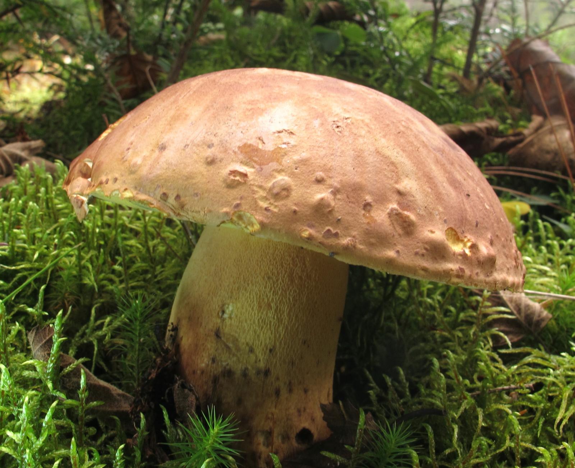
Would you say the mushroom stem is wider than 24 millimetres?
Yes.

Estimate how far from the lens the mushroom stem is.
192 millimetres.

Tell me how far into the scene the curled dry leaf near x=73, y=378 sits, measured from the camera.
Depth: 189 millimetres.

